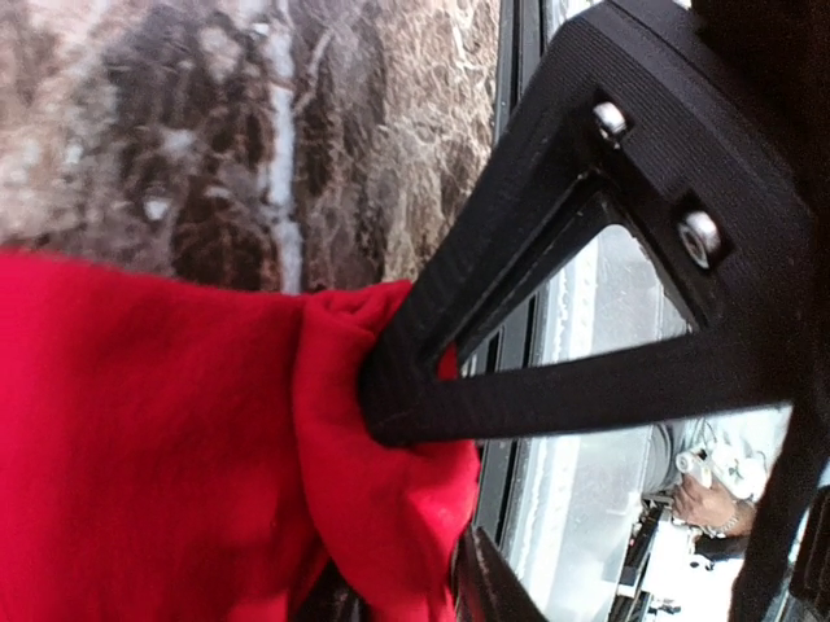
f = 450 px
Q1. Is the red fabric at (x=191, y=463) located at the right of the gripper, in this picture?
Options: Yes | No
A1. No

